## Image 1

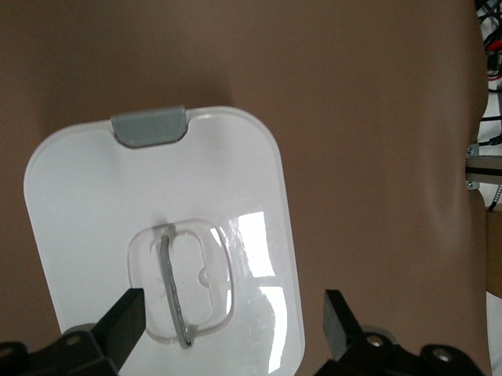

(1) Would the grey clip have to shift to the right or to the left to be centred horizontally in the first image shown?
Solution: right
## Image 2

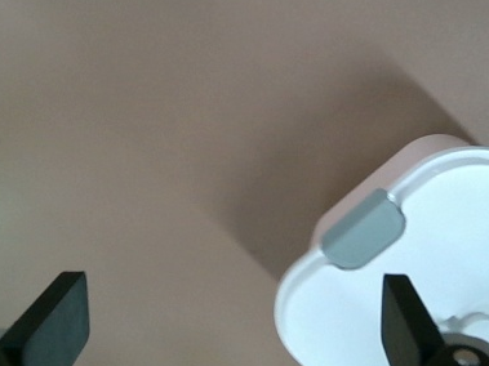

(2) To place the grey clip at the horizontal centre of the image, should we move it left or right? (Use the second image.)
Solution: left
